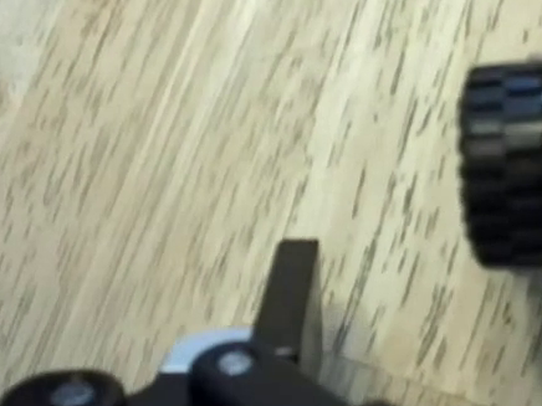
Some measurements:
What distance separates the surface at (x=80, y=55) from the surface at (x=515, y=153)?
11.8cm
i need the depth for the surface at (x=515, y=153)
11.0cm
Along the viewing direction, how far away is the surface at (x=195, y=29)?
19.4cm
